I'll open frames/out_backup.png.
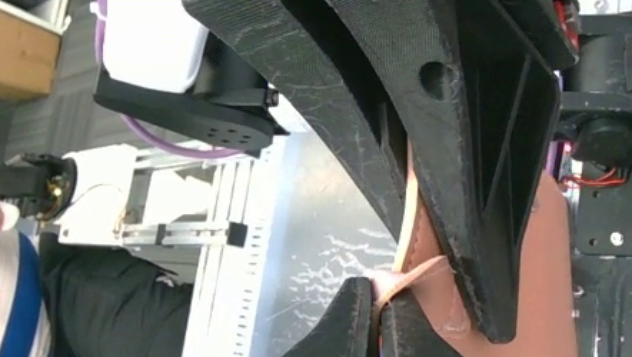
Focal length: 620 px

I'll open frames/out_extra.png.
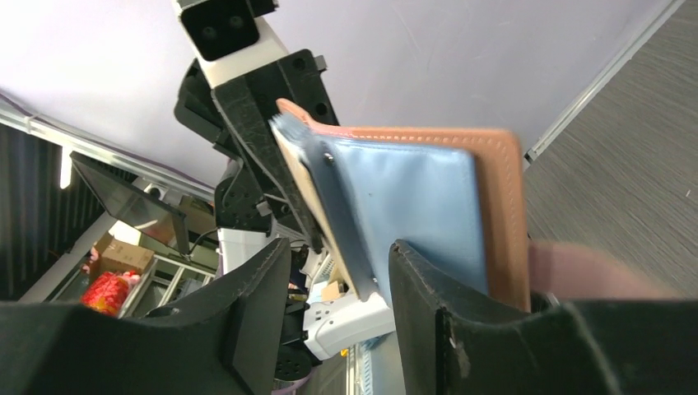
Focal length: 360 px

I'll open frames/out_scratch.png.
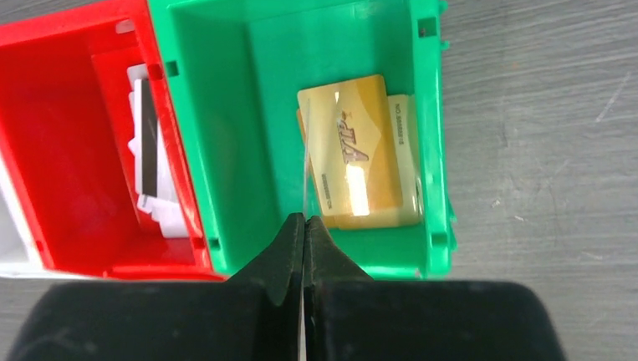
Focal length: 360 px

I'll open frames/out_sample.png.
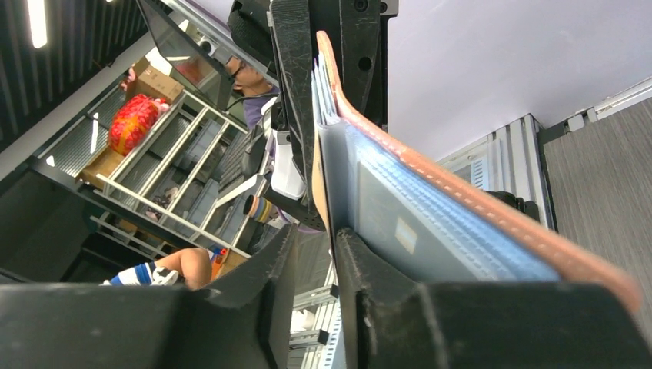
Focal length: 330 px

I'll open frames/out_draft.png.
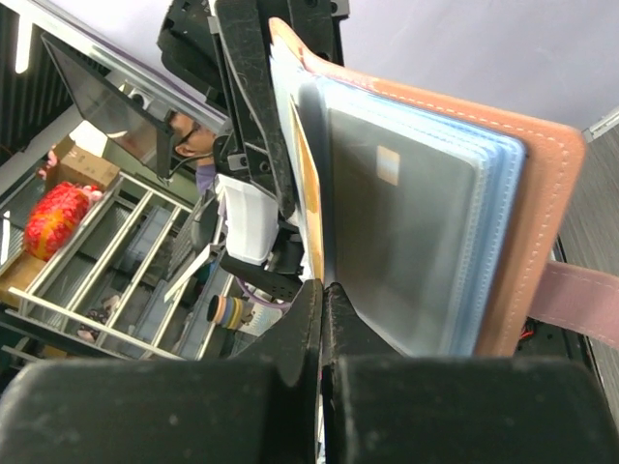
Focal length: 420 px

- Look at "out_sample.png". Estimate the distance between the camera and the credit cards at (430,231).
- 8.2 centimetres.
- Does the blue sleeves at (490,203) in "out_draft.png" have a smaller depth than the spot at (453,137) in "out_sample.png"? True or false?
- True.
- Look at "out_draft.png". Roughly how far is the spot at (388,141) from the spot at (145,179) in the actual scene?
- 444.3 centimetres.
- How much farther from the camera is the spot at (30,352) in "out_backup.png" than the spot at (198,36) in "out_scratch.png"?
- 81.1 centimetres.
